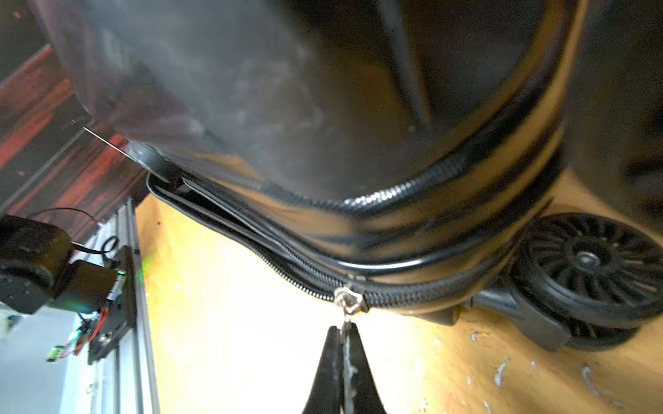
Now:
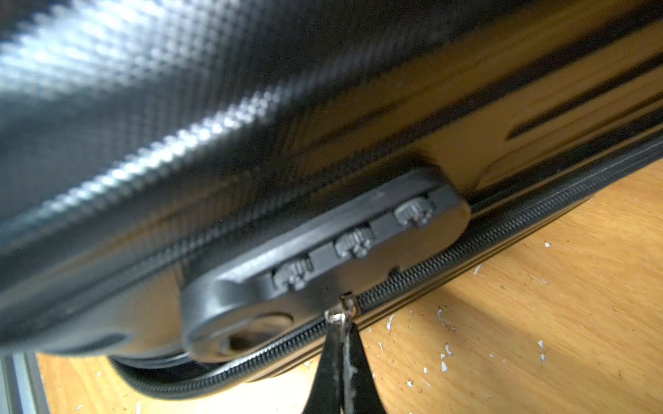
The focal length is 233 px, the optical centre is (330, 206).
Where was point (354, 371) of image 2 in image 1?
on the gripper
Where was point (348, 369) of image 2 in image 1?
on the gripper
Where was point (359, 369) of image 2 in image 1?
on the gripper
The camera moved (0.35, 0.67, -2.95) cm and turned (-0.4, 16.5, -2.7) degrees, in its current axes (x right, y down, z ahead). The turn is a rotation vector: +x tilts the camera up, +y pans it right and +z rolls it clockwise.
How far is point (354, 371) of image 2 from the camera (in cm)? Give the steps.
Match in image 1: it moves with the camera, so can't triangulate
Estimated depth ≈ 7.2 cm
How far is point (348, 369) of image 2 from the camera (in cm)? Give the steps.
Match in image 1: it moves with the camera, so can't triangulate
Estimated depth ≈ 7.3 cm
